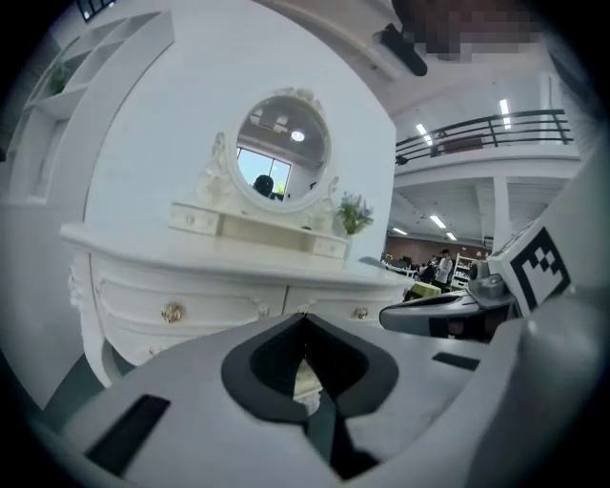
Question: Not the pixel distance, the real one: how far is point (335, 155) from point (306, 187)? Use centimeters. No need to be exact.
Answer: I'd say 25 cm.

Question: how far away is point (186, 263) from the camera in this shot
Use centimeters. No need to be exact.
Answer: Looks like 17 cm.

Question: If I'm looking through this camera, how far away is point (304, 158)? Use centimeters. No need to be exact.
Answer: I'd estimate 65 cm.

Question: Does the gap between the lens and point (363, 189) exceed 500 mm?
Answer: yep

